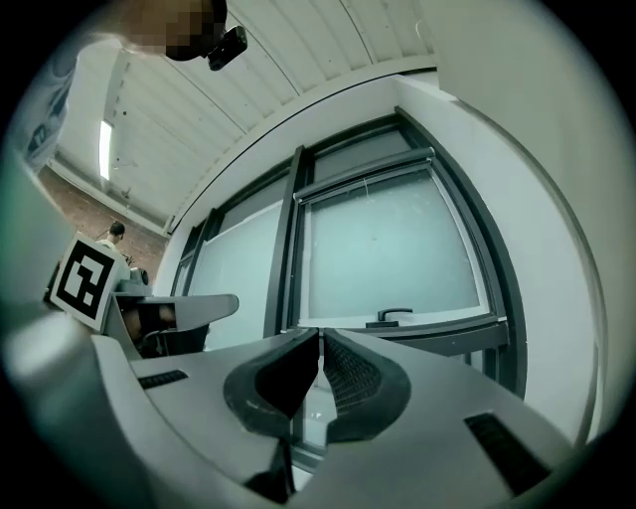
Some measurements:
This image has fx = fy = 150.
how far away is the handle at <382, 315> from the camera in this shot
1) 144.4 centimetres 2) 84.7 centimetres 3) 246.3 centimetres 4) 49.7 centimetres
4)
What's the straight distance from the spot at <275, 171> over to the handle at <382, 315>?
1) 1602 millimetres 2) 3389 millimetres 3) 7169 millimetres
1)
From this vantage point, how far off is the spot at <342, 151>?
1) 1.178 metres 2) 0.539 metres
1)
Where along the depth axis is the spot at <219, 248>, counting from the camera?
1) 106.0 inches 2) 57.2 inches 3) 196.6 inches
2)
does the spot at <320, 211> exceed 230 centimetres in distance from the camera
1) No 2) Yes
1)
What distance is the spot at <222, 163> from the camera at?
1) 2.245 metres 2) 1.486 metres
2)
